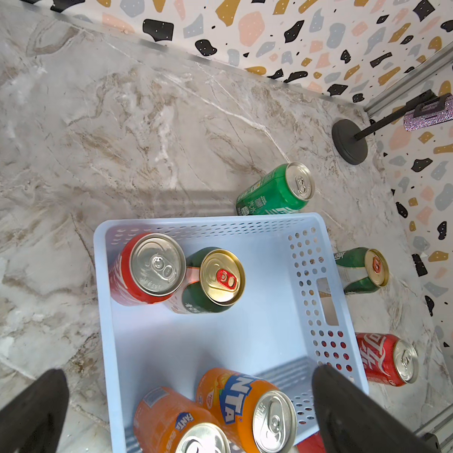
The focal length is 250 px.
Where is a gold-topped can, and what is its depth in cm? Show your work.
Location: (214, 282)
Edges: (195, 313), (227, 250)
Apparent size = sqrt((227 - 195)^2 + (313 - 250)^2) = 71 px
Physical size: about 7.1 cm
Distance = focal length * physical size / apparent size = 250 * 7.1 / 71 = 25.0 cm
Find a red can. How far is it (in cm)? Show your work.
Location: (388, 353)
Edges: (362, 359), (417, 359)
Apparent size = 417 - 362 = 55 px
Physical size: about 7.4 cm
Distance = focal length * physical size / apparent size = 250 * 7.4 / 55 = 33.6 cm
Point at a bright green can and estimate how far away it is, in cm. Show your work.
Location: (282, 192)
Edges: (238, 196), (314, 183)
Apparent size = sqrt((314 - 238)^2 + (196 - 183)^2) = 77 px
Physical size: about 10.9 cm
Distance = focal length * physical size / apparent size = 250 * 10.9 / 77 = 35.4 cm
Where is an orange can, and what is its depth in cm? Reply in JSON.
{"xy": [174, 427], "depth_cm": 21.6}
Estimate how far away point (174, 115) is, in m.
0.428
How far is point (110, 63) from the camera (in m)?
0.400
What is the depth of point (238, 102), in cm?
49.9
